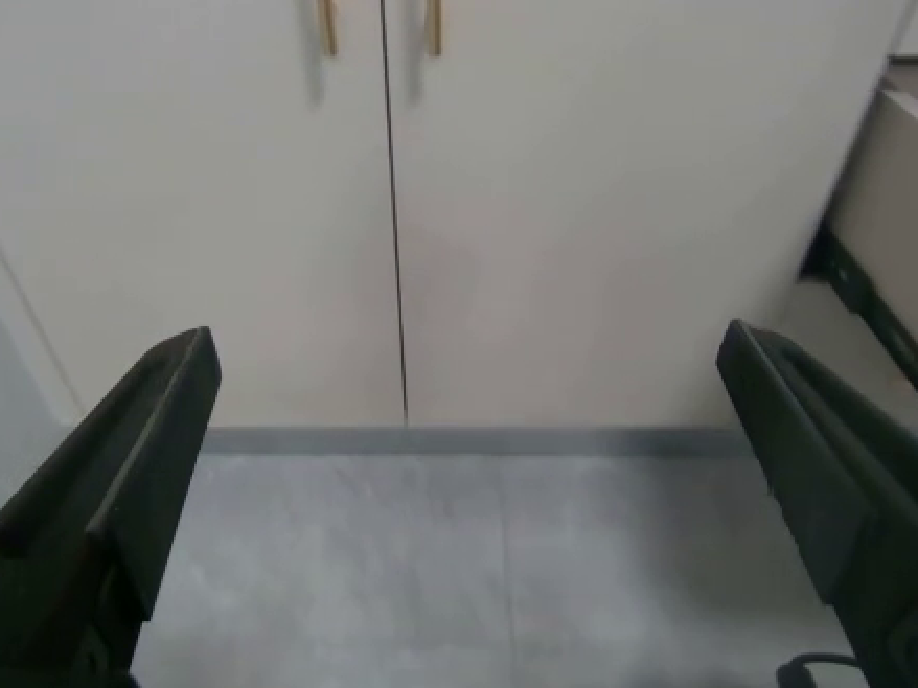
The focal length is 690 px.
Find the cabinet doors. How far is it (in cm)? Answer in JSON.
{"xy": [592, 203], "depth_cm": 64.6}
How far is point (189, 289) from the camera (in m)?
0.730
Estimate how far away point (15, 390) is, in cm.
79.3
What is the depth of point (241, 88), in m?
0.578
